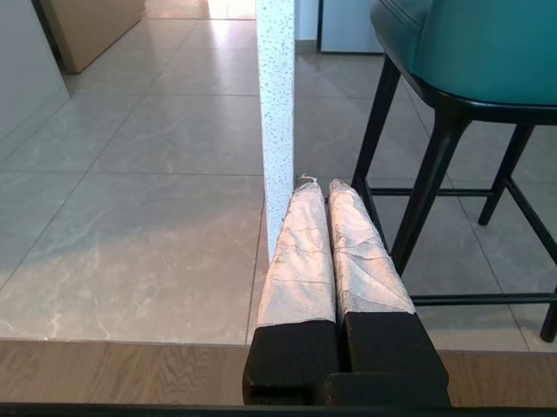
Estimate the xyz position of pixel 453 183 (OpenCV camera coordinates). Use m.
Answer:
(0.573, -0.081, 1.212)

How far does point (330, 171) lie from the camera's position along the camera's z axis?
1.264m

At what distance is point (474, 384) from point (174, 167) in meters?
1.049

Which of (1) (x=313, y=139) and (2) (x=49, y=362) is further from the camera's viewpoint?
(1) (x=313, y=139)

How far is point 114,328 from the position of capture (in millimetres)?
831

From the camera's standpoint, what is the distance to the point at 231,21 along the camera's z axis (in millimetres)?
2505

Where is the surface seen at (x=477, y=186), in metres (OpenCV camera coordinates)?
(0.646, -0.072, 1.198)

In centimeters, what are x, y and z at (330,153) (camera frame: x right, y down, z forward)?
(18.6, -19.5, 133.8)

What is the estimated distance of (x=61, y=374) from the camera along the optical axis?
0.757 m

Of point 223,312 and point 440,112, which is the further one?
point 223,312

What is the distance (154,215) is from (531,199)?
115.4 centimetres

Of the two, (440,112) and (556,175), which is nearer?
(440,112)

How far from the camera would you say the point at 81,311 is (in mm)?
862

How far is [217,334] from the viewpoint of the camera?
2.680ft

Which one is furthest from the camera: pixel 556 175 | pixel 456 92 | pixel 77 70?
pixel 77 70

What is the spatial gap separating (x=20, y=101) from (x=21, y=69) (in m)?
0.116

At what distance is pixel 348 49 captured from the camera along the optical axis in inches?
80.43

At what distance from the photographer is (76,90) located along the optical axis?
174.4 cm

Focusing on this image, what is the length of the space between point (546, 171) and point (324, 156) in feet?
2.514

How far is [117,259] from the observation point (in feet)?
3.212

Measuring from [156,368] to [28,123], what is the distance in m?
1.161

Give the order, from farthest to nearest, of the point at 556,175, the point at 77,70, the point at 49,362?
the point at 77,70, the point at 556,175, the point at 49,362

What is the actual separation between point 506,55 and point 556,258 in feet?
1.736
